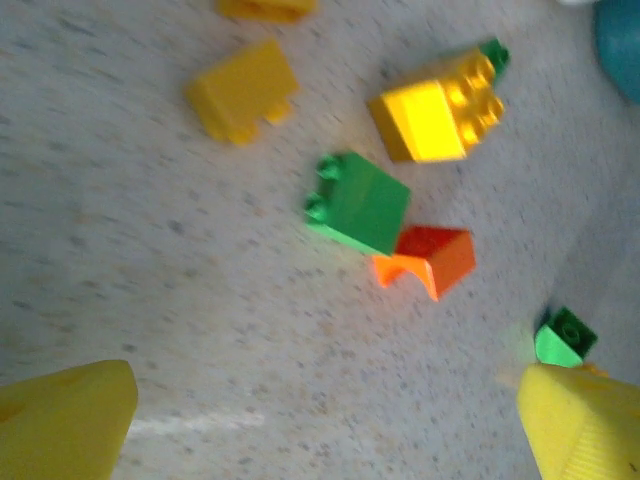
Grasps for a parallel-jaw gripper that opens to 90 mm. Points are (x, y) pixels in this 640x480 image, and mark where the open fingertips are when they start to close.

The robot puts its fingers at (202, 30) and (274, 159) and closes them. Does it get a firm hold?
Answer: Yes

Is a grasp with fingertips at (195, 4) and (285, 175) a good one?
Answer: Yes

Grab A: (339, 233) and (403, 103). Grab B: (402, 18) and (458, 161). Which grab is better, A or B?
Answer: B

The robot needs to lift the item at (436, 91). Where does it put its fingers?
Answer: [[410, 36], [431, 180]]

